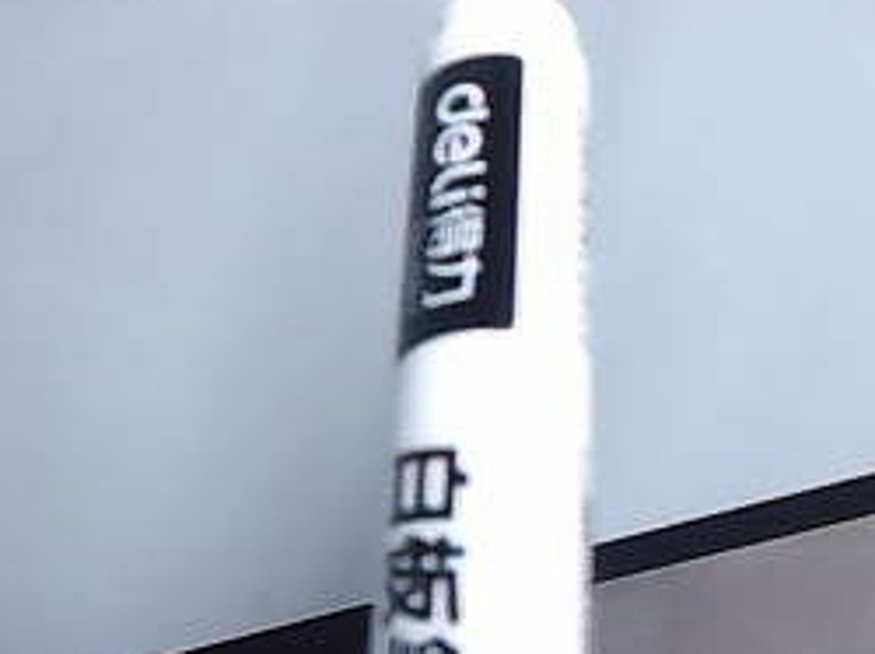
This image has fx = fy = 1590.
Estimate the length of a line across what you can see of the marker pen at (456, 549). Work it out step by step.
Physical size ≈ 1.4 cm
Edge pixels: (386, 545), (585, 558)
Apparent size = √((585 - 386)² + (558 - 545)²) = 199 px
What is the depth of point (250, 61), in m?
0.41
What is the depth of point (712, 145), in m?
0.42
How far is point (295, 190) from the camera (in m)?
0.44
